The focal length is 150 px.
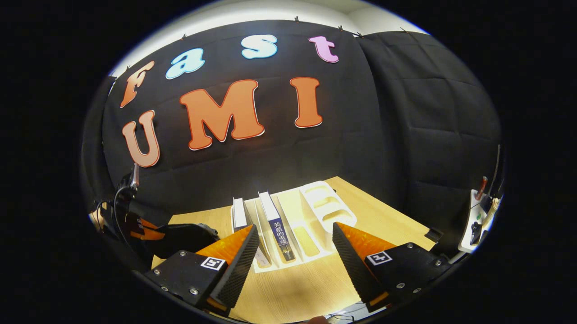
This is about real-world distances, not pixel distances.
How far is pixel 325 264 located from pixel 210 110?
76.4 centimetres

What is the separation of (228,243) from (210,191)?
691 mm

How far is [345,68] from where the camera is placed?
22.66 inches

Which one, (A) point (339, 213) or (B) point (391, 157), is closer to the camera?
(A) point (339, 213)

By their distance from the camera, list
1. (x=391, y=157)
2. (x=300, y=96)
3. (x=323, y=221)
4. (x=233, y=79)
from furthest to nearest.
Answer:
(x=391, y=157) > (x=300, y=96) > (x=233, y=79) > (x=323, y=221)

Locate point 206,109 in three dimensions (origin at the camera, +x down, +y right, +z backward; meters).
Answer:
(-0.268, -0.349, -0.488)

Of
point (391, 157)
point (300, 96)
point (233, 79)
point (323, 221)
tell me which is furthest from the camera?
point (391, 157)

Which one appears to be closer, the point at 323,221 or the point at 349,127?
the point at 323,221

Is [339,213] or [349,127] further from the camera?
[349,127]

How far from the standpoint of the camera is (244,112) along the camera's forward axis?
1.823ft

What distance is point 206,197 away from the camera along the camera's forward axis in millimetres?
683

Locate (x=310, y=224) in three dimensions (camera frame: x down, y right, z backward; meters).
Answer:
(0.244, 0.076, -0.481)

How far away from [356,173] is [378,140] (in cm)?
30.7

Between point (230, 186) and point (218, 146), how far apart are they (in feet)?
0.798

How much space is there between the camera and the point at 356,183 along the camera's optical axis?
968mm

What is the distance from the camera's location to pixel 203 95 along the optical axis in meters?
0.454

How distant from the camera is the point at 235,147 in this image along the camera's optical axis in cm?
61.8

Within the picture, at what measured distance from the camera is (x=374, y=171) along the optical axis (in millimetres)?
894

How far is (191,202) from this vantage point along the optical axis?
25.92 inches

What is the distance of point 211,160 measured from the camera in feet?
1.986

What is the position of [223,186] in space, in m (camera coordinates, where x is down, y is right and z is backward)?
(0.123, -0.340, -0.686)

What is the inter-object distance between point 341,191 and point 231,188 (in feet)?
1.911

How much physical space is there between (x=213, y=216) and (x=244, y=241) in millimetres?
711
